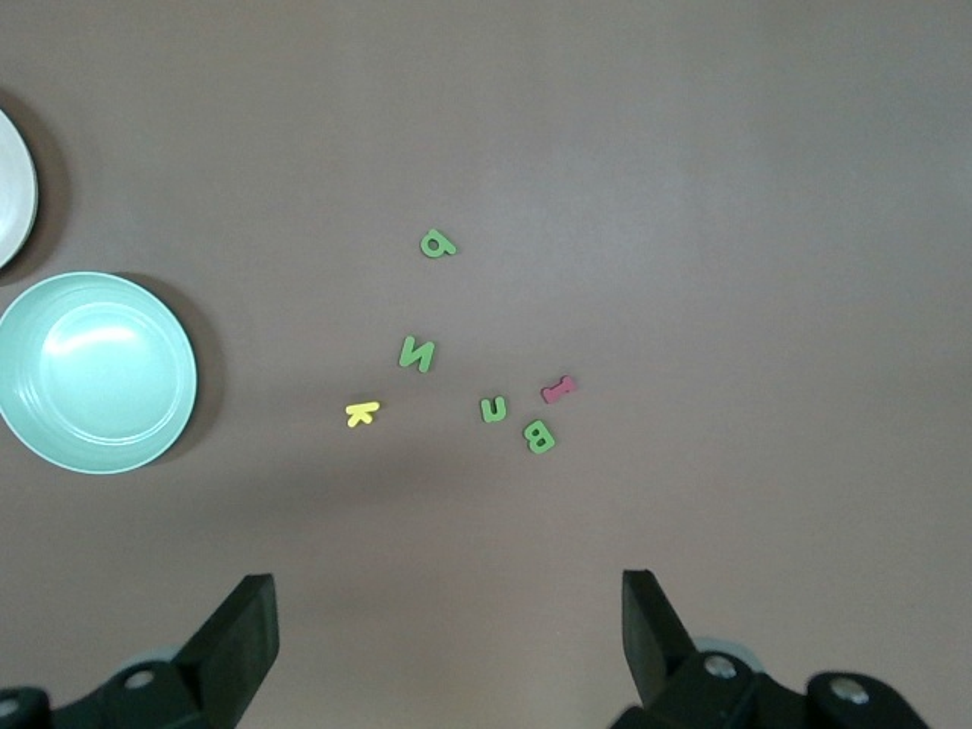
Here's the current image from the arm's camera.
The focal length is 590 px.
How far should you strafe to line up with the green letter at (413, 356)?
Answer:
Left: 0.060 m.
How far ahead of the fingertips, in the direction they point, is the green letter at (413, 356)?
Answer:
Roughly 0.431 m.
